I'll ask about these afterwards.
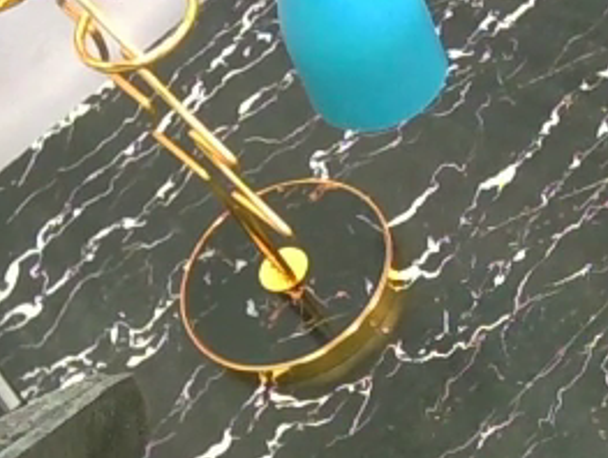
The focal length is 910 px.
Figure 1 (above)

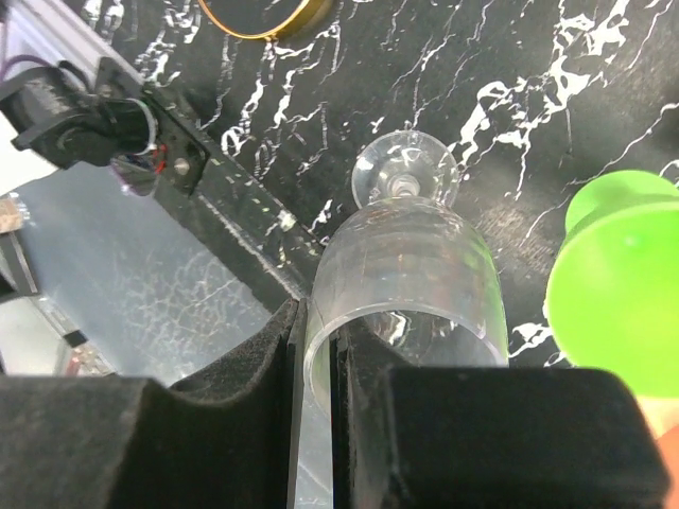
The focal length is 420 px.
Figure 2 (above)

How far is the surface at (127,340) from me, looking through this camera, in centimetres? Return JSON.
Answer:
{"estimate_cm": 68.6}
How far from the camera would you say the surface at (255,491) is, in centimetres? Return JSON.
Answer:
{"estimate_cm": 6.8}
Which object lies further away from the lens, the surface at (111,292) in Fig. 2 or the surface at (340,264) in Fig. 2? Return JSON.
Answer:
{"estimate": "surface at (111,292) in Fig. 2"}
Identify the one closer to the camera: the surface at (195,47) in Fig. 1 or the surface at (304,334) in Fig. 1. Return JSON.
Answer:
{"estimate": "surface at (304,334) in Fig. 1"}
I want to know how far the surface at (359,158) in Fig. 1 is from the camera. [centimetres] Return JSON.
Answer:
{"estimate_cm": 69.4}
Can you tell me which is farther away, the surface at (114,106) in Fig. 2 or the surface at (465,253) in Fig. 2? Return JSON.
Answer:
{"estimate": "surface at (114,106) in Fig. 2"}
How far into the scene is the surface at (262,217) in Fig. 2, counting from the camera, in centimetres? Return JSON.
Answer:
{"estimate_cm": 46.7}
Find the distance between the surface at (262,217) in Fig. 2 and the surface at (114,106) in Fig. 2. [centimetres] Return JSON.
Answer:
{"estimate_cm": 19.9}
